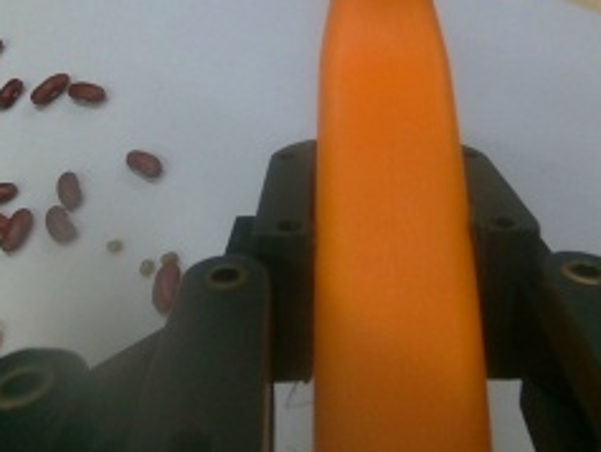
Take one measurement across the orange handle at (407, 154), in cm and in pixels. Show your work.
Physical size ≈ 2.2 cm
Endpoints: (318, 154), (460, 154)
Apparent size = 460 - 318 = 142 px
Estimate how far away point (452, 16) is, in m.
0.243
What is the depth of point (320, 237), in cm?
8.1
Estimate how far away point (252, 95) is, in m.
0.222
